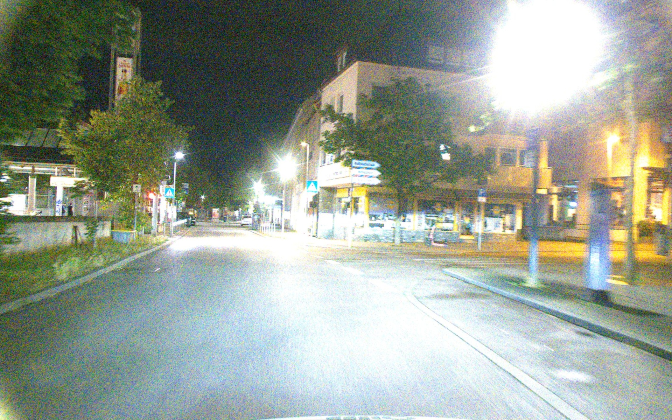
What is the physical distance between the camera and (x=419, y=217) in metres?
34.0

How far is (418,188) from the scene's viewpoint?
2922 cm

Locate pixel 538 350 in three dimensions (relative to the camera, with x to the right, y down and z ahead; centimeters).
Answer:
(218, 151, 625)

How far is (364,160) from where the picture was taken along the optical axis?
26.6 meters

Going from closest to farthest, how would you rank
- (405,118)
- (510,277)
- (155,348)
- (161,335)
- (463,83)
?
(155,348) → (161,335) → (510,277) → (405,118) → (463,83)

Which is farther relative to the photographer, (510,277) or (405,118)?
(405,118)

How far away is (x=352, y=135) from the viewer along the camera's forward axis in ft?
88.8

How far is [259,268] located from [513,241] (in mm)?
22869

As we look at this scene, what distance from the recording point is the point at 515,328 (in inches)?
291

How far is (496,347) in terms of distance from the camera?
6.42 meters

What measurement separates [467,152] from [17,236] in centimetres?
2102

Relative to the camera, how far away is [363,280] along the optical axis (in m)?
12.1

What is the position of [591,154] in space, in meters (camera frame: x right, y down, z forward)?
(17.28, -3.44, 39.09)

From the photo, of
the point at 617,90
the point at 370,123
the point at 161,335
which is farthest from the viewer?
the point at 370,123

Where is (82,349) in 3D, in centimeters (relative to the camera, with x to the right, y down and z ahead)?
(-278, 146, 606)

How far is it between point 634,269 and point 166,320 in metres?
12.5

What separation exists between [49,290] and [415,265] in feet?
31.0

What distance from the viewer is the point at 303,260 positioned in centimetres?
1790

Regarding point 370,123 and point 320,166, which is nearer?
point 370,123

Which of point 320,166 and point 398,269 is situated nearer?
point 398,269

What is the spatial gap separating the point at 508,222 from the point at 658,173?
9706 millimetres

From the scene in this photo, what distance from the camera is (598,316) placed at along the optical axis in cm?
785

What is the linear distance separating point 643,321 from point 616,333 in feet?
2.52
